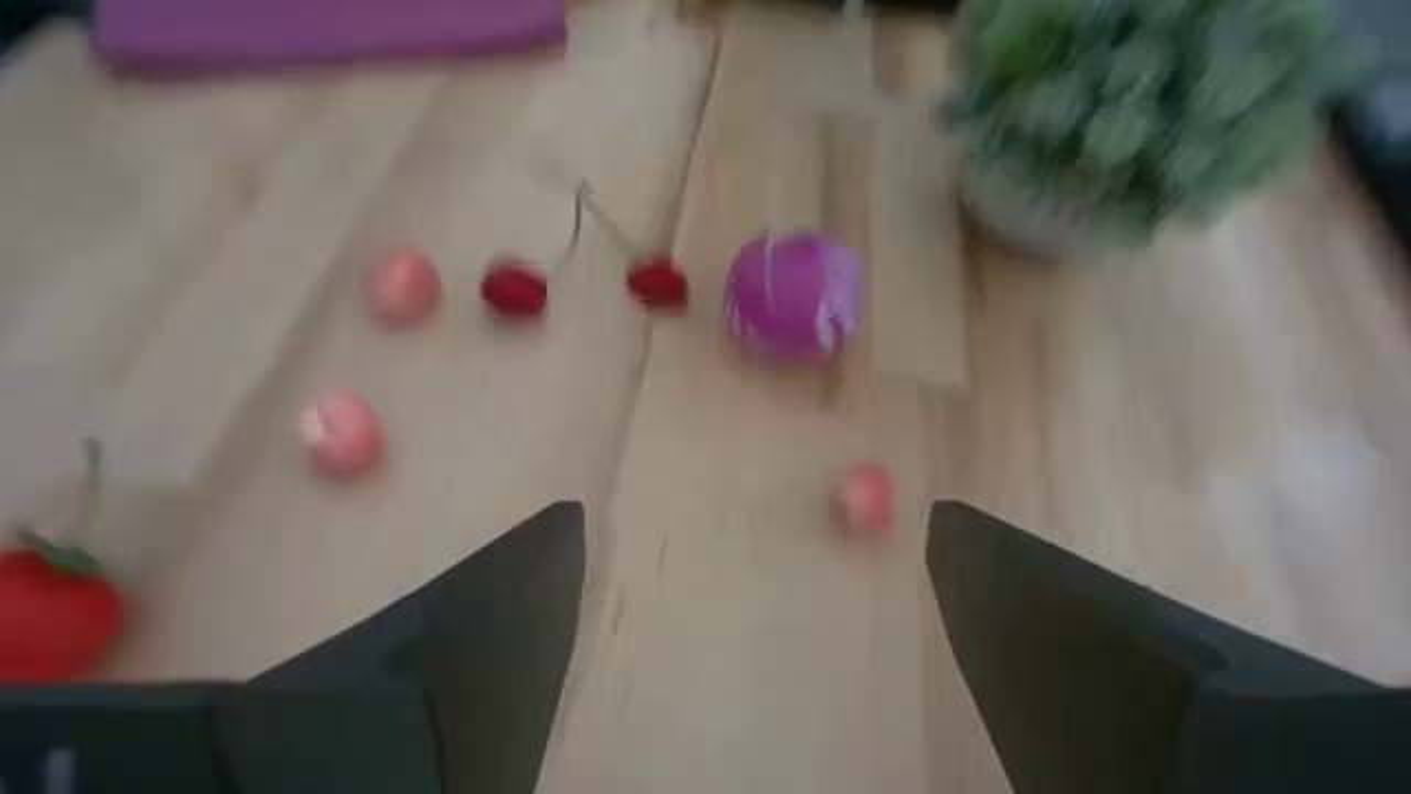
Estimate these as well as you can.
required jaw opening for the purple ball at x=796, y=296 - 5 centimetres
